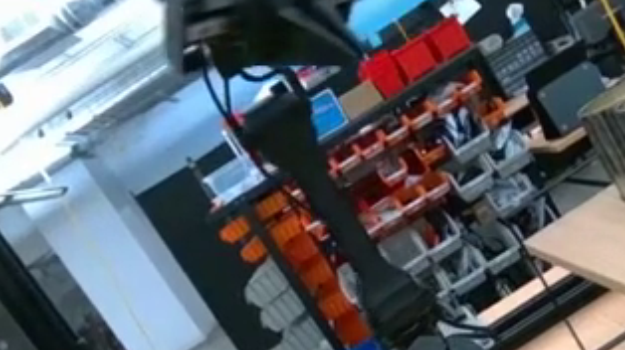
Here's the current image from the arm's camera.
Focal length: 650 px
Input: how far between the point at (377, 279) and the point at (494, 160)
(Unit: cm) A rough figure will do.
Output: 170 cm
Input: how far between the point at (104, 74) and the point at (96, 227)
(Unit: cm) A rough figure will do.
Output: 102 cm
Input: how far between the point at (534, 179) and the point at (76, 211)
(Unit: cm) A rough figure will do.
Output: 322 cm
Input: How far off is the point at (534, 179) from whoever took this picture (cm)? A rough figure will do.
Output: 237 cm
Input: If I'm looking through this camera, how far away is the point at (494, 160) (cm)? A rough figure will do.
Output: 234 cm
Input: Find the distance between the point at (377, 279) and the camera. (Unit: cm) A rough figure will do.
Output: 76 cm
